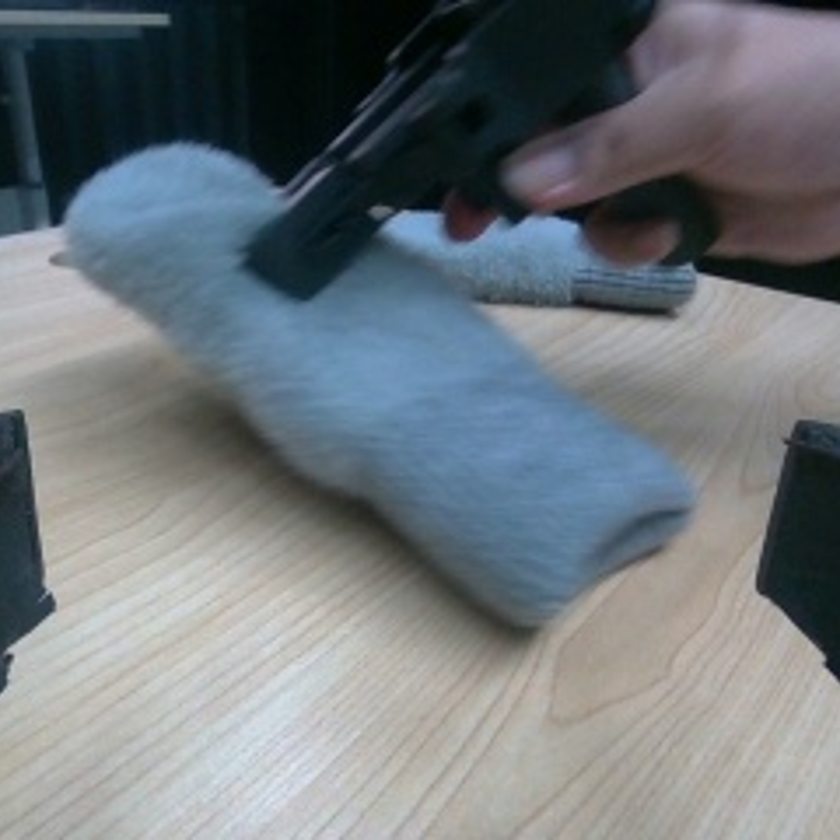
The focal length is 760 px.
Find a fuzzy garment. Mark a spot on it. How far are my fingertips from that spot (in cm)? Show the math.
Where the fingertips would meet: at (394, 471), depth ≈ 11.4 cm
Fuzzy garment: at (397, 397), depth ≈ 21.2 cm
Forward = object depth - fingertip depth = 21.2 - 11.4 = 9.8 cm
Right of the fingertips ≈ 0.9 cm
Down from the fingertips ≈ -1.4 cm
Straight-line distance = sqrt(forward^2 + right^2 + down^2) = sqrt(9.8^2 + 0.9^2 + (-1.4)^2) = 9.9 cm
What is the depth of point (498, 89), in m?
0.185
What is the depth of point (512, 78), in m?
0.185
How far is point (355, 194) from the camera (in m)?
0.210
